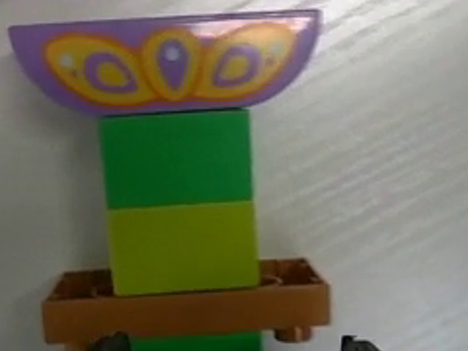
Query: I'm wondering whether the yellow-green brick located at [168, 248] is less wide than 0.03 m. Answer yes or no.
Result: Yes.
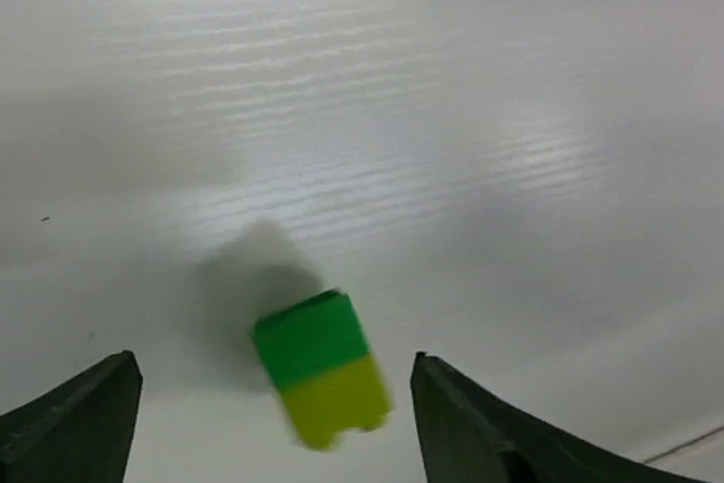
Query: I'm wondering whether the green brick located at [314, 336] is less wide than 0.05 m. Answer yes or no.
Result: Yes.
